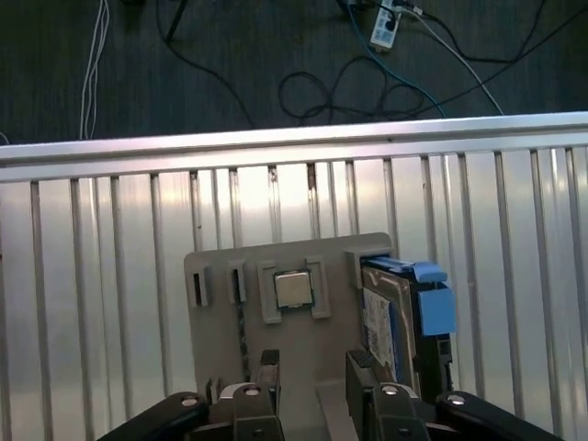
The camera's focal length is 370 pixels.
Measured from the camera, pixel (x=236, y=116) is 47.9 in away.
Pixel (x=346, y=323) has a depth from the camera of 14.2 in.
Seen from the camera, of pixel (x=459, y=280) and pixel (x=404, y=412) the further one is pixel (x=459, y=280).
From the lens, pixel (x=319, y=85) is about 48.5 in away.
The range from the camera to pixel (x=315, y=132) is 14.7 in.
